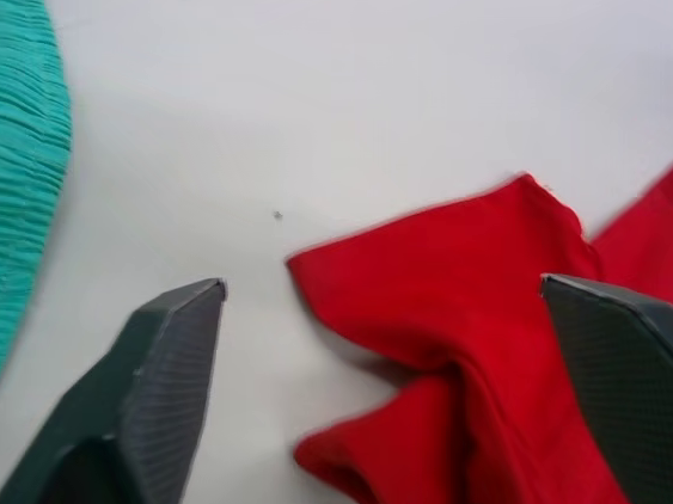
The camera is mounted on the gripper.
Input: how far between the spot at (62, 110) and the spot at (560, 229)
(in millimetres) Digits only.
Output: 197
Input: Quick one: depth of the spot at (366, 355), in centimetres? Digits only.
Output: 15.7
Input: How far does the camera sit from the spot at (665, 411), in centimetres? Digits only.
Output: 6.4
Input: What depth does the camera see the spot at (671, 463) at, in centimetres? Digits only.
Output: 6.3
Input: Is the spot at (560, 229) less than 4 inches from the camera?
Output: No
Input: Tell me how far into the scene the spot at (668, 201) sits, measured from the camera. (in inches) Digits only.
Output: 8.8
